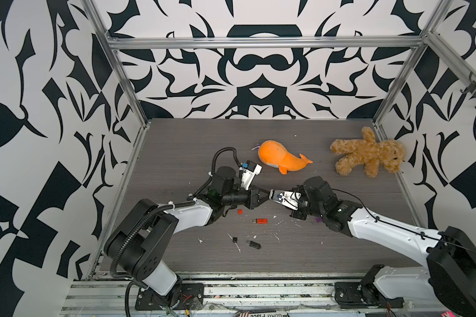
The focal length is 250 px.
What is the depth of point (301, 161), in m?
1.04
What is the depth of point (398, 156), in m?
1.00
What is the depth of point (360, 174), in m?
1.03
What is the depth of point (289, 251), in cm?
84.9
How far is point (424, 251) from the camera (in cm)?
45.5
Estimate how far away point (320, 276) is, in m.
0.81
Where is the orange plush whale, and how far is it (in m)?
(273, 152), 1.021 m
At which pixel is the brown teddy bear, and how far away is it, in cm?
(373, 154), 101.7 cm
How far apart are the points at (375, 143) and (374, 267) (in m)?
0.52
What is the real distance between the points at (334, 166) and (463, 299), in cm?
62.7
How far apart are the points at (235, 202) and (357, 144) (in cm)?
58.7
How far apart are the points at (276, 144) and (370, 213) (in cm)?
50.8
